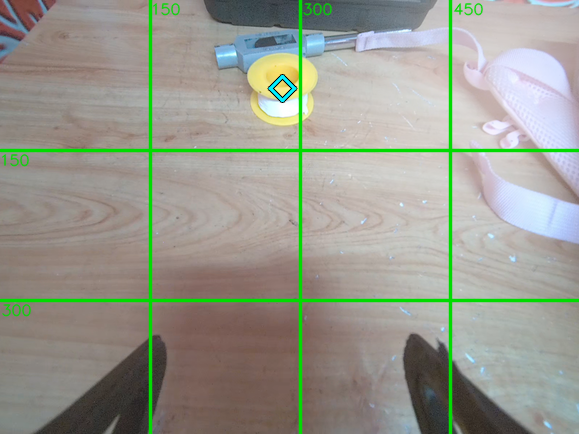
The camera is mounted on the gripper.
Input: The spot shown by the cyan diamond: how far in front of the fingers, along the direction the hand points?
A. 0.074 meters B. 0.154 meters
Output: B
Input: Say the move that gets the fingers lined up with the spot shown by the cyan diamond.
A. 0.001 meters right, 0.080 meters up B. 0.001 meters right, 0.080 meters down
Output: A
